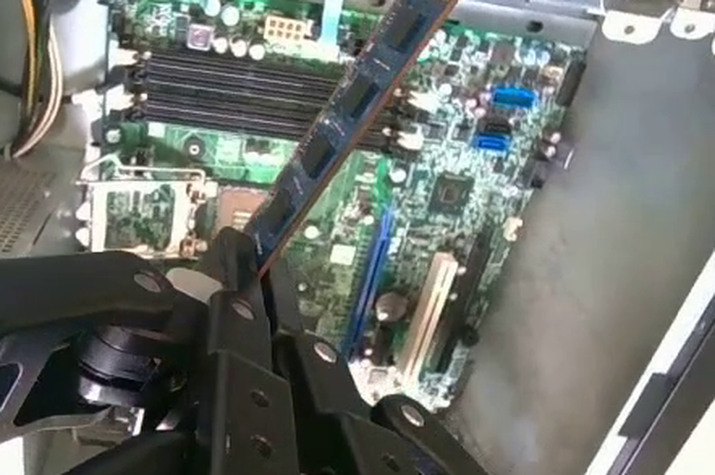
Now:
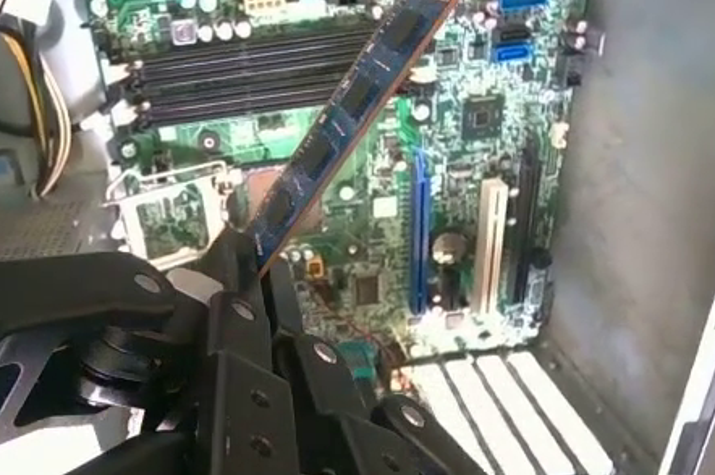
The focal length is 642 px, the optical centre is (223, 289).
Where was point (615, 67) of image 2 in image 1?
[575, 181]
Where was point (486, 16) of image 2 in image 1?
[477, 104]
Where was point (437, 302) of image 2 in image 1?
[367, 356]
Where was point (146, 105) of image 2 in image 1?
[143, 97]
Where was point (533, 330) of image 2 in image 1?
[445, 401]
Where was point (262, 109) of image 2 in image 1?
[254, 131]
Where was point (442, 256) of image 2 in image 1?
[381, 313]
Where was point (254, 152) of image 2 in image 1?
[235, 170]
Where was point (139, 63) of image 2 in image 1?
[148, 54]
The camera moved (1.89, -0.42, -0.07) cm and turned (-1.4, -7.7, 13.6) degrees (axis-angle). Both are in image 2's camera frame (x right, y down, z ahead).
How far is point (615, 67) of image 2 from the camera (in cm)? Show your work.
Same point in image 1: (575, 181)
Lens distortion: small
With the camera's turn undone = (575, 181) rotated by (1.4, 7.7, -13.6) degrees = (657, 57)
Disparity in x = 657 - 615 = 42 px
Pixels from centre = 657 - 223 = 434 px
Depth = (focal length · move right - pixels from centre · move ahead) / disparity = (642 · 1.89 - 434 · (-0.07)) / 42 = (1213.38 - (-30.38)) / 42 = 1243.76 / 42 = 29.6 cm
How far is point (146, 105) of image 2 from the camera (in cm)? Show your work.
Same point in image 1: (143, 97)
Lens distortion: small
With the camera's turn undone = (143, 97) rotated by (1.4, 7.7, -13.6) degrees = (184, 96)
Disparity in x = 184 - 146 = 38 px
Pixels from centre = 184 - 223 = -39 px
Depth = (focal length · move right - pixels from centre · move ahead) / disparity = (642 · 1.89 - (-39) · (-0.07)) / 38 = (1213.38 - 2.73) / 38 = 1210.65 / 38 = 31.9 cm
